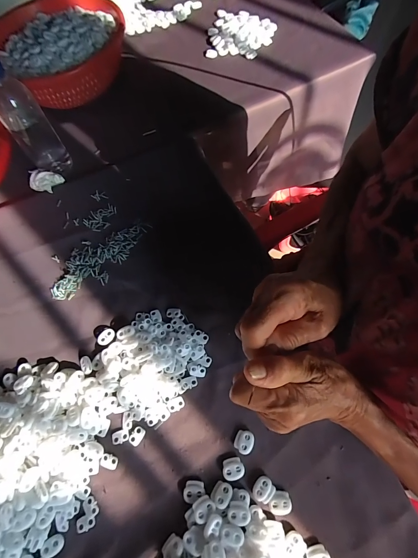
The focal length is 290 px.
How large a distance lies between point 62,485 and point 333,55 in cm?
80.9

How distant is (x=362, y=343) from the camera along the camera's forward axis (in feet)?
0.812

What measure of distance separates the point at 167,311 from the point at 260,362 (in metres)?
0.191

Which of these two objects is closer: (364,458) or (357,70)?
(364,458)

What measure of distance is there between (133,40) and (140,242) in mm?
508

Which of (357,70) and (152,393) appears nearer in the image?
(152,393)

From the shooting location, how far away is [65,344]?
1.230 ft

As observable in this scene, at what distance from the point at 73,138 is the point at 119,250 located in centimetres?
26.9

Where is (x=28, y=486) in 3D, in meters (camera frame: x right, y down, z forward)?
(-0.181, 0.208, 0.298)

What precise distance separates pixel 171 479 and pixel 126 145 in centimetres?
52.2

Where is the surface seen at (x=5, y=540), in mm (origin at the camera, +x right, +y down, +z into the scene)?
(-194, 249, 283)

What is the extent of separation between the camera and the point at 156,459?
319 mm

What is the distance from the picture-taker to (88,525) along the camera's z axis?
0.298 m

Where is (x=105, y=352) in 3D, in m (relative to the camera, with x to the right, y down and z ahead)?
(-0.124, 0.089, 0.356)

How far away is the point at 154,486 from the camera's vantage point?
30.9cm

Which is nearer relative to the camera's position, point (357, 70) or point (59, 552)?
point (59, 552)

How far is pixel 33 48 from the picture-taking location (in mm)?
510

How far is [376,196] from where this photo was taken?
0.221 m

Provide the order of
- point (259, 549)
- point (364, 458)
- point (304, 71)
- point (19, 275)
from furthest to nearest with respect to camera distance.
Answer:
point (304, 71) → point (19, 275) → point (364, 458) → point (259, 549)

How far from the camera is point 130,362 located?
1.149 feet

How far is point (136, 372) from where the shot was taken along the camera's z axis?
345 mm

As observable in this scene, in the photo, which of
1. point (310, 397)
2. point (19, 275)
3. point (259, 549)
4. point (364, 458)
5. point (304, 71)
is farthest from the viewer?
point (304, 71)

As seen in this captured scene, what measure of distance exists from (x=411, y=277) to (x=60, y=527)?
393mm
